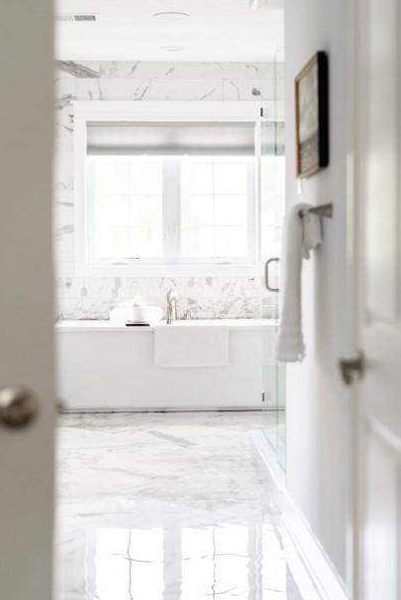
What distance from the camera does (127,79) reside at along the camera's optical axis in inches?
279

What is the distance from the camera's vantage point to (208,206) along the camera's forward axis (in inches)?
286

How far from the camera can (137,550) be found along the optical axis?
10.9 feet

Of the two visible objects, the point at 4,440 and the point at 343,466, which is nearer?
the point at 4,440

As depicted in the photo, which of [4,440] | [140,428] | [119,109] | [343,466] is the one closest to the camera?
[4,440]

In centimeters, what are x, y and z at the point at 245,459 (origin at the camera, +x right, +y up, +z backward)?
(26, -90, -489)

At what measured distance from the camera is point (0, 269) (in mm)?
1374

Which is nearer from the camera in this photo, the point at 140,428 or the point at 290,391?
the point at 290,391

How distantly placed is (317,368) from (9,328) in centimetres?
189

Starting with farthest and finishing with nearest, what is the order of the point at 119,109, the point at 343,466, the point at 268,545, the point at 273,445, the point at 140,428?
the point at 119,109, the point at 140,428, the point at 273,445, the point at 268,545, the point at 343,466

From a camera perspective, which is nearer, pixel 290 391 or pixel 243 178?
pixel 290 391

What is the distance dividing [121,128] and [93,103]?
0.29 m

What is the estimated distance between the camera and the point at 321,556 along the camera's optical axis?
2957mm

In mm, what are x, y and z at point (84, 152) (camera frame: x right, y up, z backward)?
(-946, 1213, -7115)

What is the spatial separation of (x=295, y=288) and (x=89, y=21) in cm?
349

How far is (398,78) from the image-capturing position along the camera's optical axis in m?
1.51

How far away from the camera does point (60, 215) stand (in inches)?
279

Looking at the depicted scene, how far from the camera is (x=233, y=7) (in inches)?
217

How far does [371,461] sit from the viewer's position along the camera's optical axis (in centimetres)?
173

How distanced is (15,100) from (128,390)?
5088mm

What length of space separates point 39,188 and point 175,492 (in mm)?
3033

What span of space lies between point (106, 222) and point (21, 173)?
5.91 metres

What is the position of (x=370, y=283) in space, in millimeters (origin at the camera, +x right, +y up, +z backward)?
(337, 33, -1712)
